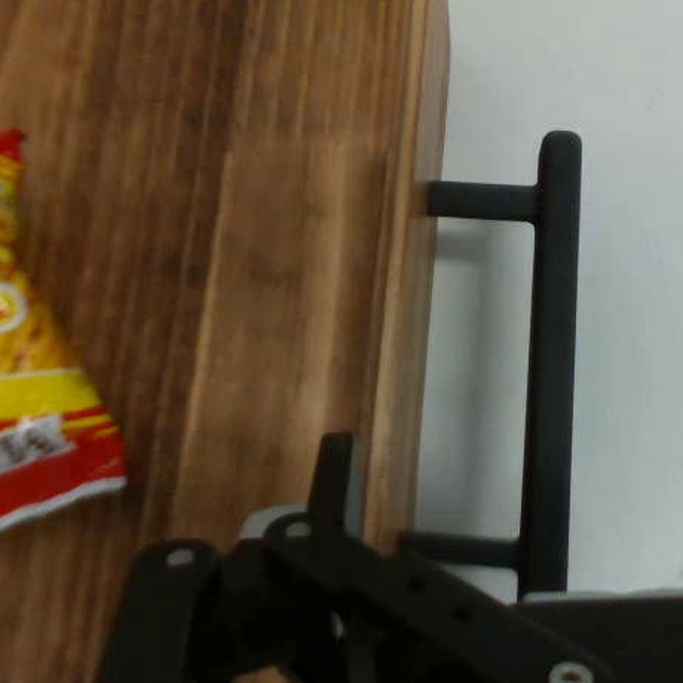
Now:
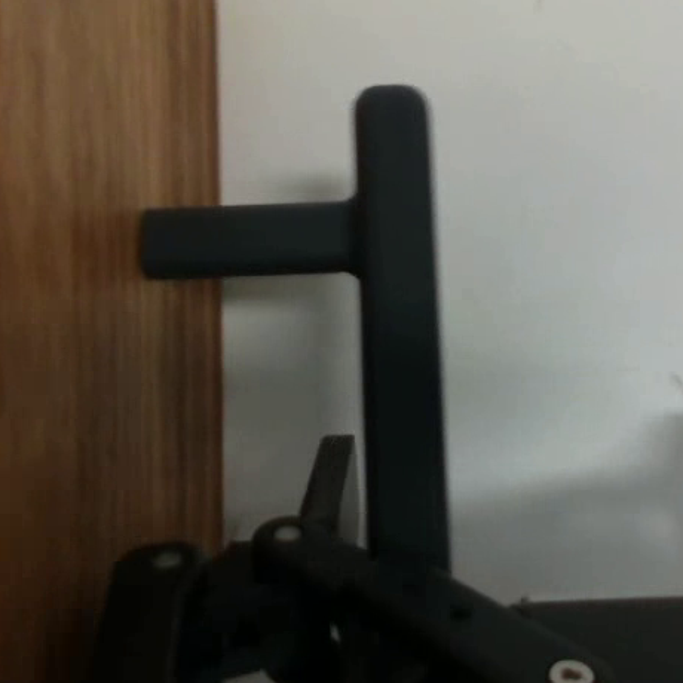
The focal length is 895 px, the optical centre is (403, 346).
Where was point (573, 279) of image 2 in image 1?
[664, 266]
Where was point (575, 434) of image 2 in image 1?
[659, 351]
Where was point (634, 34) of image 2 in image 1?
out of view
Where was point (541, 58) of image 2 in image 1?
[653, 143]
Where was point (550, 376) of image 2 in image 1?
[646, 318]
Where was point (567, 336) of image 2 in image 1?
[659, 297]
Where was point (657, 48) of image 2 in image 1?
out of view
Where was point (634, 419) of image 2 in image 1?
out of view
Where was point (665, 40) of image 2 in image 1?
out of view
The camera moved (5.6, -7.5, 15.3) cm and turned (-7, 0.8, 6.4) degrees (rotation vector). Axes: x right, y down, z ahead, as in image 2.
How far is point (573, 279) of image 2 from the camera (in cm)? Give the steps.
Same point in image 1: (664, 266)
Lens distortion: small
Corrected for the turn = (664, 266) rotated by (7, -0.8, -6.4) degrees = (639, 126)
Disparity in y = 126 − 279 = -153 px
Pixels from centre = 126 − 346 = -220 px
Depth = (focal length × move down − pixels from centre × move ahead) / disparity = (895 × (-7.5) − (-220) × 15.3) / (-153) = (-6712.5 − (-3366)) / (-153) = -3346.5 / (-153) = 21.9 cm
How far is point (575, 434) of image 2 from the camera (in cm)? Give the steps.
Same point in image 1: (659, 351)
Lens distortion: small
Corrected for the turn = (659, 351) rotated by (7, -0.8, -6.4) degrees = (641, 213)
Disparity in y = 213 − 434 = -221 px
Pixels from centre = 213 − 346 = -133 px
Depth = (focal length × move down − pixels from centre × move ahead) / disparity = (895 × (-7.5) − (-133) × 15.3) / (-221) = (-6712.5 − (-2034.9)) / (-221) = -4677.6 / (-221) = 21.2 cm
